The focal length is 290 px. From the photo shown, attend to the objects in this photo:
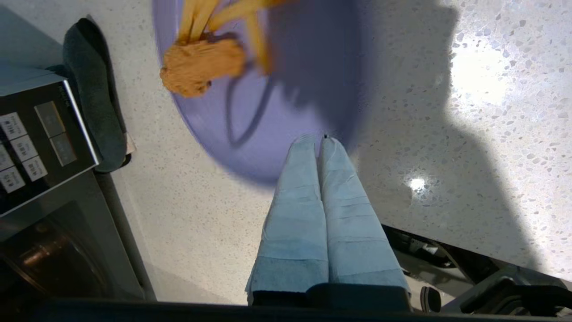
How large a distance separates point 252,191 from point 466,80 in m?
0.212

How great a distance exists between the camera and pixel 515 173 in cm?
20.1

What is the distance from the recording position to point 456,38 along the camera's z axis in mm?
178

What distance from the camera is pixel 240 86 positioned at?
249mm

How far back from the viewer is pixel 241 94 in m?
0.253

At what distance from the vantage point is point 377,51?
7.80 inches

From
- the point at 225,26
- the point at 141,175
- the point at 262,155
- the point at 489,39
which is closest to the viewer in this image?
the point at 489,39

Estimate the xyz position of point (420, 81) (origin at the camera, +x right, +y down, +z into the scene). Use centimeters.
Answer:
(9.3, -5.4, 19.7)

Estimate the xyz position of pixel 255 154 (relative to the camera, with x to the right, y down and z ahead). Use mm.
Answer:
(-29, -5, 280)

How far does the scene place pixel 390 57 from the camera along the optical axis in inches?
7.78

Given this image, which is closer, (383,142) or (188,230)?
(383,142)

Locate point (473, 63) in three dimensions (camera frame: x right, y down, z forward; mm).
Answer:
(120, -61, 180)

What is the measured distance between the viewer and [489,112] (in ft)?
0.622

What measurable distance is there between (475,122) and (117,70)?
0.336m

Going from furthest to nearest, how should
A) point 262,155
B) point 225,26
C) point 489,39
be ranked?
point 262,155
point 225,26
point 489,39

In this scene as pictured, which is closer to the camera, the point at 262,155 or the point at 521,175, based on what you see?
the point at 521,175

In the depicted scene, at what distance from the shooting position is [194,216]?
1.216ft

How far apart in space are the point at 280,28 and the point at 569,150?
0.688 feet

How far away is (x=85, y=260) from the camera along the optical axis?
420mm

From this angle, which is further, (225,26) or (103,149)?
(103,149)

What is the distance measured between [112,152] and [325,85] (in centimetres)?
26.9

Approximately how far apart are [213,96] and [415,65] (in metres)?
0.168

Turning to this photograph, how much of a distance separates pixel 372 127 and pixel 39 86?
1.011 feet
